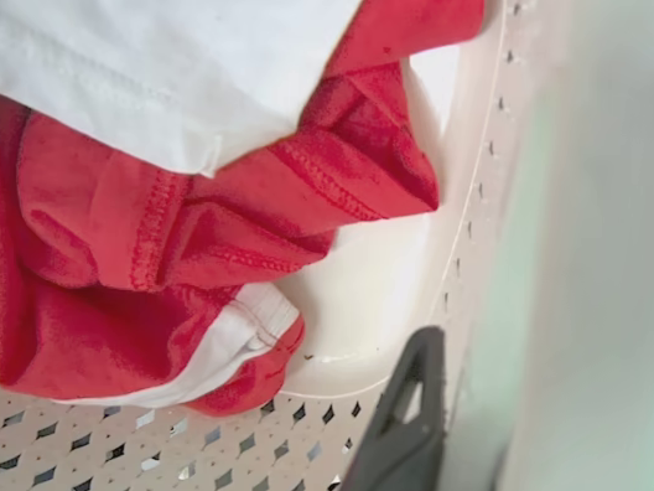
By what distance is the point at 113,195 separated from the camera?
30.6cm

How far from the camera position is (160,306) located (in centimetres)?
33.6

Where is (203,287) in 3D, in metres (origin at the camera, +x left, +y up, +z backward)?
(0.062, -0.022, -0.333)

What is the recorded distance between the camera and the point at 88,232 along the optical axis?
0.306 metres

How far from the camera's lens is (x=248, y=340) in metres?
0.333

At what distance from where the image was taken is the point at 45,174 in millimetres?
309

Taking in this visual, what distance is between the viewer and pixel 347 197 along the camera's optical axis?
12.46 inches

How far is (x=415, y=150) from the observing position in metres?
0.314

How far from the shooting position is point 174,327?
332 mm

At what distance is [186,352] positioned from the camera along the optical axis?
32.1cm
